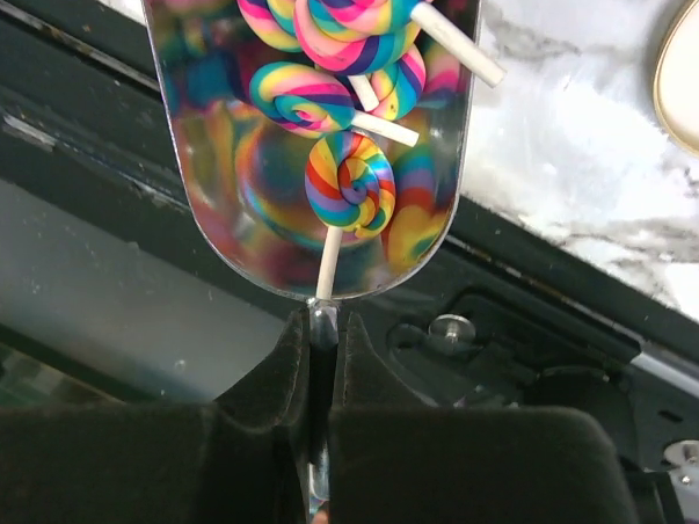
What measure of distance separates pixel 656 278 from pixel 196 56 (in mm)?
241

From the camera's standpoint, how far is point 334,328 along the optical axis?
122mm

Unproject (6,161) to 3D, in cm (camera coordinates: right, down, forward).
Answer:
(-24.2, -7.1, 31.7)

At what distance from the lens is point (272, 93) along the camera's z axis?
110 millimetres

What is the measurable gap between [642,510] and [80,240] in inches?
15.26

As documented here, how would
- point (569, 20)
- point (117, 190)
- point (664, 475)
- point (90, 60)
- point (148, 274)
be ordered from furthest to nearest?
point (148, 274) > point (117, 190) > point (90, 60) > point (664, 475) > point (569, 20)

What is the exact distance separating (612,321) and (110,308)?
1.281ft

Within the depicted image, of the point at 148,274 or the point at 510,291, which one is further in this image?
the point at 148,274

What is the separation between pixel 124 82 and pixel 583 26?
0.765ft

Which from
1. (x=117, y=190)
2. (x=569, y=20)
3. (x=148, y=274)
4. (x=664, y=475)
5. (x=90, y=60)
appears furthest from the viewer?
(x=148, y=274)

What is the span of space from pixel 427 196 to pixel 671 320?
8.40 inches

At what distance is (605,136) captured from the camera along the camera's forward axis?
19.9 centimetres

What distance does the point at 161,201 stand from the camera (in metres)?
0.297

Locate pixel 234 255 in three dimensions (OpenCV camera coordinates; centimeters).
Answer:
(-3.1, -0.2, 12.4)

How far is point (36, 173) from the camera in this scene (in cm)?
31.6

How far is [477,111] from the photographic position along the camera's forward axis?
0.209 metres

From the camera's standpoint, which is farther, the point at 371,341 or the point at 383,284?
the point at 371,341

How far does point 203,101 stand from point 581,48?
5.99 inches

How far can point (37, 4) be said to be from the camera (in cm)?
24.0

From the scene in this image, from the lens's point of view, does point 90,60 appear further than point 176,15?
Yes

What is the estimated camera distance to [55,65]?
259 mm

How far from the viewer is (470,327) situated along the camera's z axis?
292 mm

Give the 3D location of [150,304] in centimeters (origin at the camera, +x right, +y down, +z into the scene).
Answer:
(-16.7, 3.5, 37.9)
